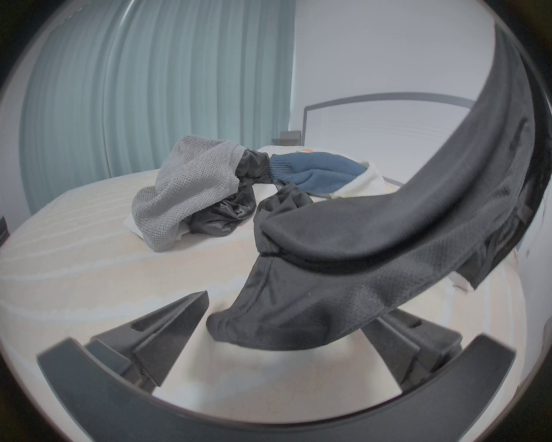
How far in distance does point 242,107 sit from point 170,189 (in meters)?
1.374

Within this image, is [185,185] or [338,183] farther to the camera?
[338,183]

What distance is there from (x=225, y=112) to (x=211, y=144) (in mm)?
1198

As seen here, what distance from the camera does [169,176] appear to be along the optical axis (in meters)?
0.153

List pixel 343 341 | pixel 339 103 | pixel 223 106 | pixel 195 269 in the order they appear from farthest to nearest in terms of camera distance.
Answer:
pixel 223 106, pixel 339 103, pixel 195 269, pixel 343 341

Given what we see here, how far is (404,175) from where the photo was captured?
0.522 m

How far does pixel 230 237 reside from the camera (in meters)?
0.191

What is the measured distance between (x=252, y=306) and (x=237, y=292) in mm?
26

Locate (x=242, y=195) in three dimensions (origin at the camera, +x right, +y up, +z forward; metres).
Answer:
(-0.054, 0.041, 0.243)

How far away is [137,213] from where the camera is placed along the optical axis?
129 millimetres

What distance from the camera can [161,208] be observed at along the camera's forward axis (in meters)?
0.138

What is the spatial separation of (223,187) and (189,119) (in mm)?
1254

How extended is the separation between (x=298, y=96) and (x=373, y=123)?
0.865m

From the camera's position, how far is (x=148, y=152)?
0.915 meters

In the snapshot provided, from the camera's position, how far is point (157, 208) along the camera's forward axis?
0.135 m

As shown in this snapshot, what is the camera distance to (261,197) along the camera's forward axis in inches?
12.05

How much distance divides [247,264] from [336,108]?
3.502 feet

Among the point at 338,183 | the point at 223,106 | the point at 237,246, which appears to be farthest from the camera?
the point at 223,106

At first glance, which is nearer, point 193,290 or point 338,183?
point 193,290

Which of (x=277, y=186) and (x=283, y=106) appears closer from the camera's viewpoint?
(x=277, y=186)

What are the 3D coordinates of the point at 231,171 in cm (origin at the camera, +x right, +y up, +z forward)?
(-6.1, 6.9, 20.1)

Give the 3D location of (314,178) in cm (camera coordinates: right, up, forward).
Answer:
(8.7, 9.1, 31.6)

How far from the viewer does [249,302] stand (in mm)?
103
